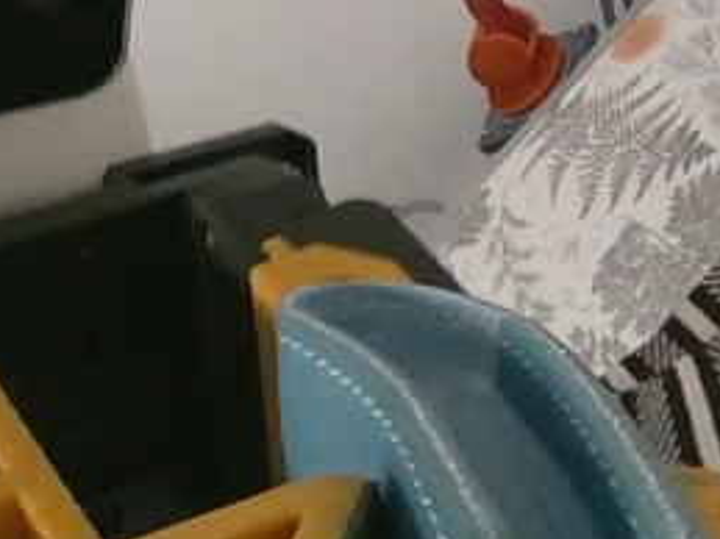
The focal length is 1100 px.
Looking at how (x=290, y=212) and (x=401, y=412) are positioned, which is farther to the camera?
(x=290, y=212)

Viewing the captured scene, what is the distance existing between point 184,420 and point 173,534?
9.9 cm

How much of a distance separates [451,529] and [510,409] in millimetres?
13

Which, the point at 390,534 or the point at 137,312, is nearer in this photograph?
the point at 390,534

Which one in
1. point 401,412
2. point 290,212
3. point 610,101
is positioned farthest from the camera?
point 610,101

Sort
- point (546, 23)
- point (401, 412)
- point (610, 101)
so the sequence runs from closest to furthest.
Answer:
1. point (401, 412)
2. point (610, 101)
3. point (546, 23)

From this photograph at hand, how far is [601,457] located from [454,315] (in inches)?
0.97

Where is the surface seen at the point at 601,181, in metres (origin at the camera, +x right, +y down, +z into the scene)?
(0.142, -0.051, 0.631)

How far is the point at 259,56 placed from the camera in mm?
721

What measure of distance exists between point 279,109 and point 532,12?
0.195 m

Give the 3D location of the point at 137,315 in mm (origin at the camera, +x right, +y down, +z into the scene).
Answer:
(-32, 6, 168)

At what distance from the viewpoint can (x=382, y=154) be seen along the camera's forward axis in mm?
780

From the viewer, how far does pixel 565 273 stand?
0.610 metres

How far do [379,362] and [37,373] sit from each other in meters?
0.085

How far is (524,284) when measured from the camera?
632 mm

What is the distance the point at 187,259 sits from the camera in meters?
0.168

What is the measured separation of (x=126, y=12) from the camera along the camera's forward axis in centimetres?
15.0

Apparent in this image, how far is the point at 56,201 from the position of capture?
0.174 meters

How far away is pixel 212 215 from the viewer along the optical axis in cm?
16.2

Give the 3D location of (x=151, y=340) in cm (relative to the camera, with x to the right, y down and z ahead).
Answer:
(-3.0, 1.0, 17.1)

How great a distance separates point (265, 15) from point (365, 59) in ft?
0.251

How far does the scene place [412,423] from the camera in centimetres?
8.3
